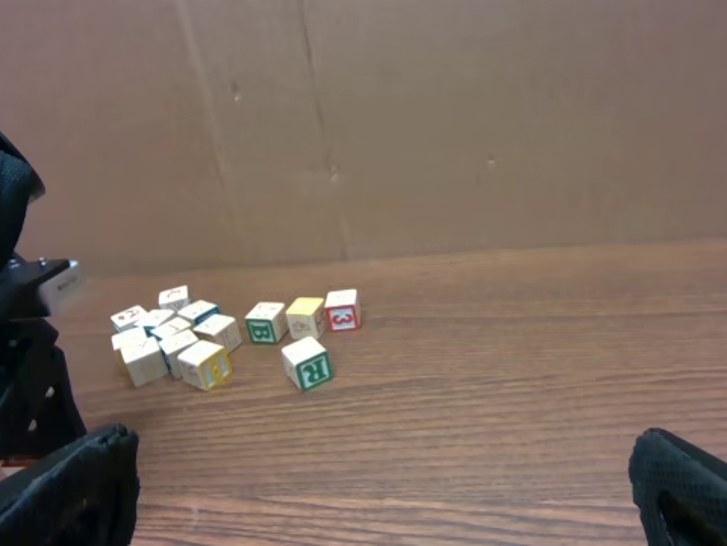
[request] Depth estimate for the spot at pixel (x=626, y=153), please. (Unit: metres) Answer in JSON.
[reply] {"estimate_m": 0.533}
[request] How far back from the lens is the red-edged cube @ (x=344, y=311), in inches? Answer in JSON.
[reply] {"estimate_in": 19.2}
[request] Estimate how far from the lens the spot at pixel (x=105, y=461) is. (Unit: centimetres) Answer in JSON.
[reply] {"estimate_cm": 8.3}
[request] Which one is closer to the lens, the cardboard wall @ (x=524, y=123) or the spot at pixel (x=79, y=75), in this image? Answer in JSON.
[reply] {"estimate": "cardboard wall @ (x=524, y=123)"}
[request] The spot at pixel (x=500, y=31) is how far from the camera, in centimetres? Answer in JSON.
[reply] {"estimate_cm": 50.8}
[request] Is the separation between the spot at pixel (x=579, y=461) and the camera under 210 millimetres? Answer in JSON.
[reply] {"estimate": false}
